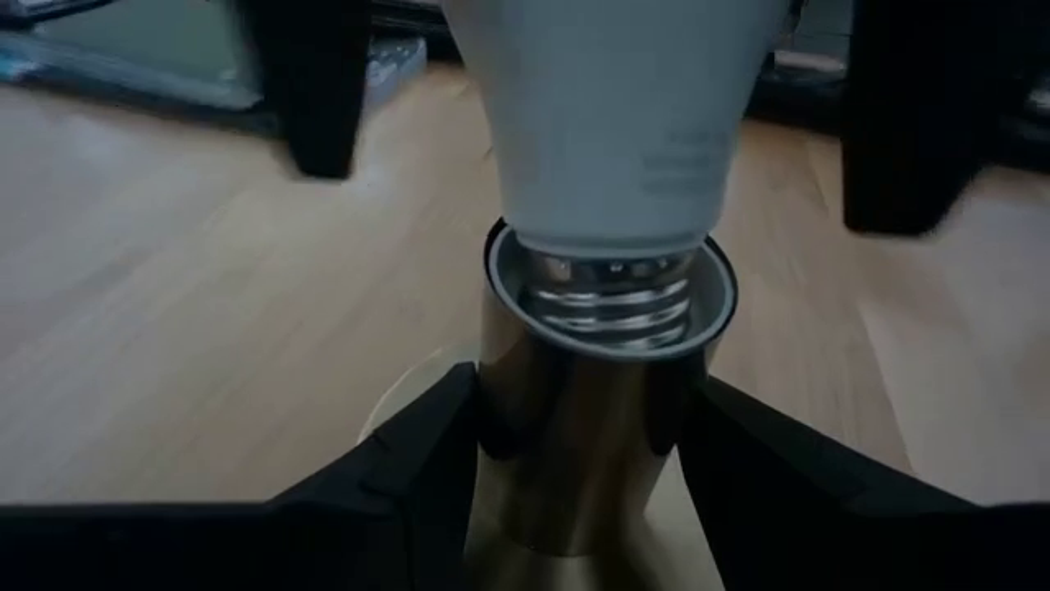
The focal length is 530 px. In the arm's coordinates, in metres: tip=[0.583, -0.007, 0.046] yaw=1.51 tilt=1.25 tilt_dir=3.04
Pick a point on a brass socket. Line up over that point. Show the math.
Brass socket: pixel (583, 429)
Where the gripper would land: (549, 500)
Offset right in the picture ≈ -0.003 m
Offset up in the picture ≈ -0.018 m (measured parallel to the ground, though from here the point appears above the landing spot)
Picture right, in the arm's axes = (cos(yaw), sin(yaw)) = (cos(1.51), sin(1.51)) = (0.061, 0.998)
Picture up, in the arm's axes = (-sin(yaw), cos(yaw)) = (-0.998, 0.061)
Move = offset right · picture right + offset up · picture up = -0.003 · (0.061, 0.998) + (-0.018) · (-0.998, 0.061) = (0.018, -0.004) m
Target = tip + move = (0.583, -0.007) + (0.018, -0.004) = (0.601, -0.011) m
Distance to move = √(0.018² + (-0.004)²) = 0.018 m
Lined up to begin with (within 0.02 m)? 0.018 < 0.02, so yes
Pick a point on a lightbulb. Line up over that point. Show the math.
Lightbulb: pixel (611, 115)
Where the gripper would land: (549, 500)
Offset right in the picture ≈ -0.007 m (measured parallel to the ground, though from here the point appears right of the landing spot)
Offset up in the picture ≈ -0.009 m (measured parallel to the ground, though from here the point appears above the landing spot)
Picture right, in the arm's axes = (cos(yaw), sin(yaw)) = (cos(1.51), sin(1.51)) = (0.061, 0.998)
Picture up, in the arm's axes = (-sin(yaw), cos(yaw)) = (-0.998, 0.061)
Move = offset right · picture right + offset up · picture up = -0.007 · (0.061, 0.998) + (-0.009) · (-0.998, 0.061) = (0.009, -0.008) m
Target = tip + move = (0.583, -0.007) + (0.009, -0.008) = (0.592, -0.015) m
Distance to move = √(0.009² + (-0.008)²) = 0.012 m
Lined up to begin with (within 0.02 m)? 0.012 < 0.02, so yes
